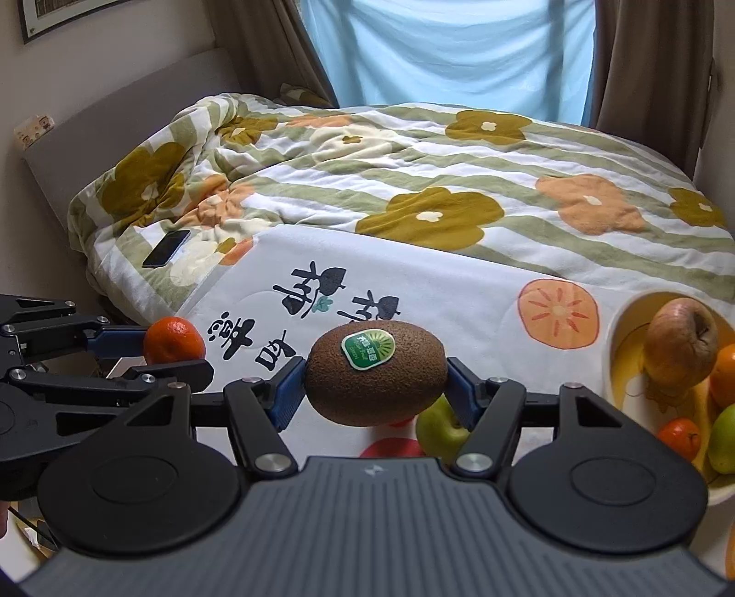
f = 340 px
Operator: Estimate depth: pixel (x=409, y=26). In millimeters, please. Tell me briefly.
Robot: The estimated depth of pixel (x=409, y=26) from the camera is 1158 millimeters.
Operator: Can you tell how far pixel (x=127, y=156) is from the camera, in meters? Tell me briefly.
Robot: From where the picture was taken, pixel (x=127, y=156) is about 0.704 meters away.
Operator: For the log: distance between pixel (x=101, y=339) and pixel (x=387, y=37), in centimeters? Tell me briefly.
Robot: Straight-line distance, pixel (x=101, y=339) to pixel (x=387, y=37): 156.5 centimeters.
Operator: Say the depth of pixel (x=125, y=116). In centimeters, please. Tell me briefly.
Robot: The range from the camera to pixel (x=125, y=116) is 87.8 centimeters.
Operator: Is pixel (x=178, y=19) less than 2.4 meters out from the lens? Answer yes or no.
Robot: yes
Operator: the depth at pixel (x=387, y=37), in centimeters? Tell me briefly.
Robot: Pixel (x=387, y=37) sits 122.4 centimeters from the camera.
